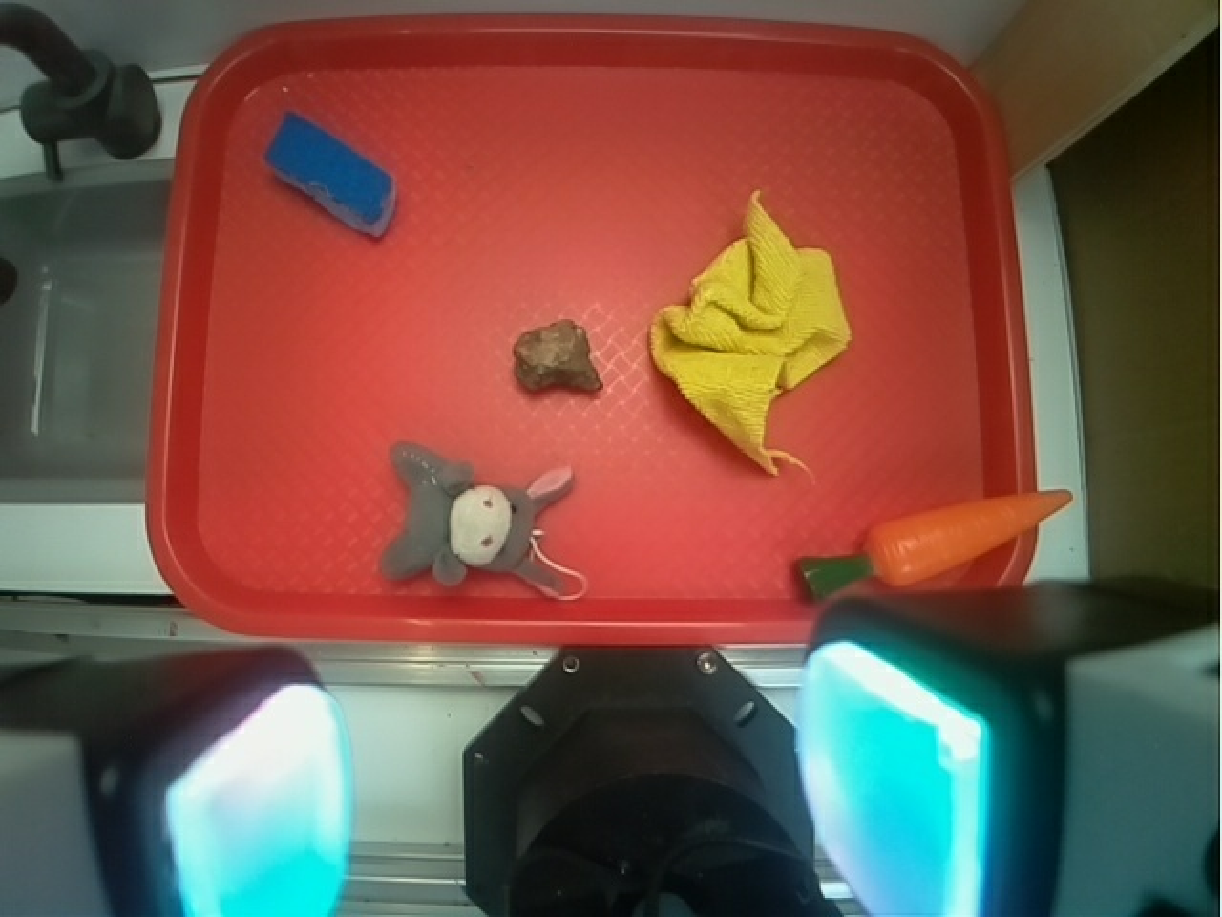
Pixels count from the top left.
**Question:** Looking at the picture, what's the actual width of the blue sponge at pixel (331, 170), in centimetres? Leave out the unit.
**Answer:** 3.0

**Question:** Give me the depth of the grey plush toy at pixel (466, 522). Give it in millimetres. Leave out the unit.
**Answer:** 254

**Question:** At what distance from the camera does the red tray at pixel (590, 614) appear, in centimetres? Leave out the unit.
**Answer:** 28.1

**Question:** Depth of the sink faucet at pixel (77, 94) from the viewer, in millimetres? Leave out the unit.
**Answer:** 266

